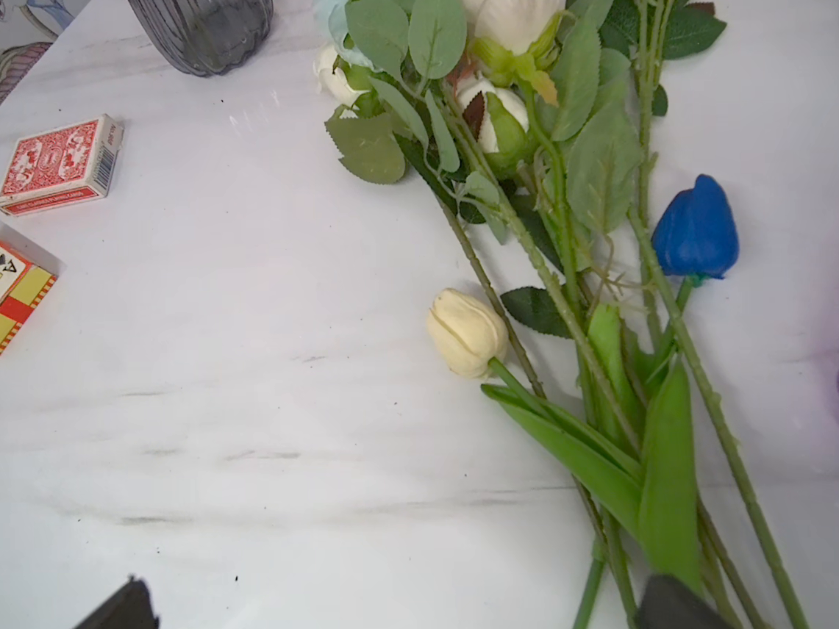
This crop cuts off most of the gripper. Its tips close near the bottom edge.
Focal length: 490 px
Straight-line range from the fingertips to the cream tulip bud at column 466, row 326: 0.153 metres.
Straight-line range from the fingertips to the blue tulip: 0.207 metres.
Straight-line range from the fingertips to the long green stem at column 598, row 562: 0.148 metres.
